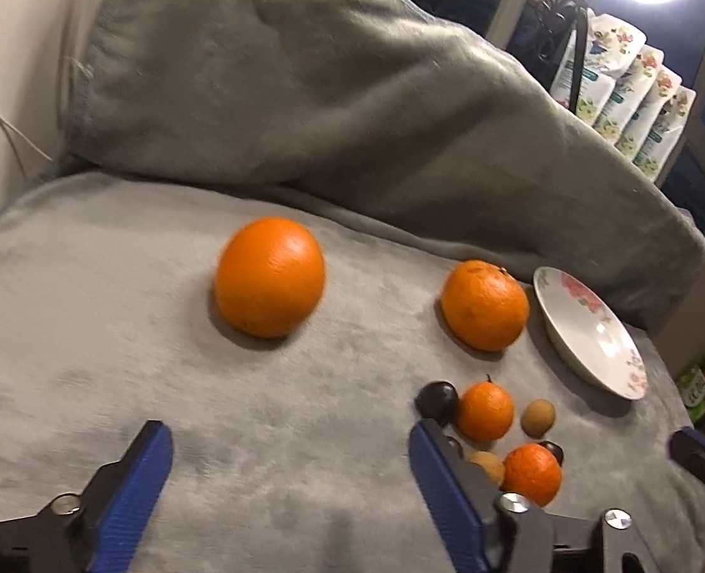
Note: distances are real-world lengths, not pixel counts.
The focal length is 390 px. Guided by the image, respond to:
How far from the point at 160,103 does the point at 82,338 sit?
0.647 feet

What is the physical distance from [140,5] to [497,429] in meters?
0.390

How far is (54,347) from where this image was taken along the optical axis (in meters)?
0.155

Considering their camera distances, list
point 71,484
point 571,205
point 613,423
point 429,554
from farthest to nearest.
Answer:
point 571,205 → point 613,423 → point 429,554 → point 71,484

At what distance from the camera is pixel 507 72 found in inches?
11.50

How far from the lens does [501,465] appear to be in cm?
18.7

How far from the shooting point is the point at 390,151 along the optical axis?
32.1 centimetres

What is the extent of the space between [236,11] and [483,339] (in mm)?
309

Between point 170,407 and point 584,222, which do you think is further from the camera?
point 584,222

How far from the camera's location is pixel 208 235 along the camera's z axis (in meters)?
0.268

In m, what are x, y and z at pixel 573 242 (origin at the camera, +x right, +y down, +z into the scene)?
(0.264, -0.056, 0.408)

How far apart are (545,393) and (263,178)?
0.967 feet

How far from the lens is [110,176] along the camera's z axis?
0.895 ft

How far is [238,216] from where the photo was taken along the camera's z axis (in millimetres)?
299

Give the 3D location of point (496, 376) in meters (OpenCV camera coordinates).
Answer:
(0.111, 0.065, 0.275)

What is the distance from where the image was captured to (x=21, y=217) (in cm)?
20.4

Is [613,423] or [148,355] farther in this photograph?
[613,423]
